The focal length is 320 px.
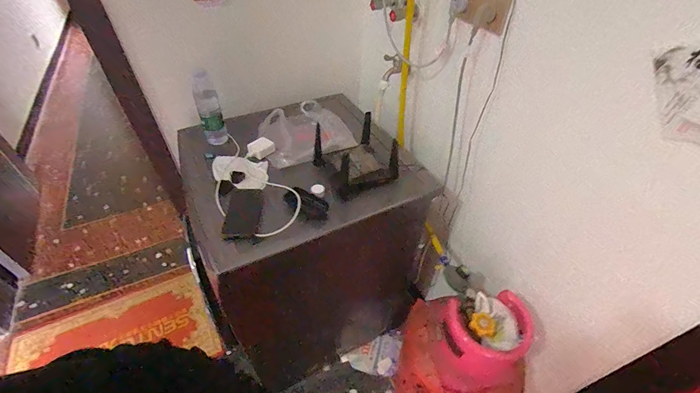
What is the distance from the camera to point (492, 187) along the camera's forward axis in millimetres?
862

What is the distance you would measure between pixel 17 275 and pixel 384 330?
60.59 inches

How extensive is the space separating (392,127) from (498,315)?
0.602 metres

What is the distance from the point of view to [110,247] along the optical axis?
57.26 inches

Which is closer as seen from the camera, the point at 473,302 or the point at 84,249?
the point at 473,302

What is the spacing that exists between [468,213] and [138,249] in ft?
4.646

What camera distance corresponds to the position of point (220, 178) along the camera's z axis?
2.607 feet

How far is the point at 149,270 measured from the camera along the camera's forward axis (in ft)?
4.628

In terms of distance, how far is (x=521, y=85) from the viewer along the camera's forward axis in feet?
2.326

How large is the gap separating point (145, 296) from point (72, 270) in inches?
14.45

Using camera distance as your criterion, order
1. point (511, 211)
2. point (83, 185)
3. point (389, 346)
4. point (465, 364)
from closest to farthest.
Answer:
point (465, 364)
point (511, 211)
point (389, 346)
point (83, 185)

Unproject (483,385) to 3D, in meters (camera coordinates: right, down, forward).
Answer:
(0.314, 0.443, 0.751)

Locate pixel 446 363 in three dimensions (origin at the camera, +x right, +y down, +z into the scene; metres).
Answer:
(0.226, 0.392, 0.753)

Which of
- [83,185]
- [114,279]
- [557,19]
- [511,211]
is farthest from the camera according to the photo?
[83,185]

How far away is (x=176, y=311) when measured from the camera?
1283 mm

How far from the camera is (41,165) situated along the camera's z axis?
1713 mm

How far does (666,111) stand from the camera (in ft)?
1.572

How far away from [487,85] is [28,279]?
1.860 m

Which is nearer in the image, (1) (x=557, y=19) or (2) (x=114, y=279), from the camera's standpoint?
(1) (x=557, y=19)

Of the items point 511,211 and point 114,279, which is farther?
point 114,279

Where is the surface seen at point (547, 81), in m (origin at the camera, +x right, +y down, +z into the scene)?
(0.422, -0.246, 0.686)

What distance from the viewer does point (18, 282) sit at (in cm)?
133.7

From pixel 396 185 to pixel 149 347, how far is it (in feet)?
2.029
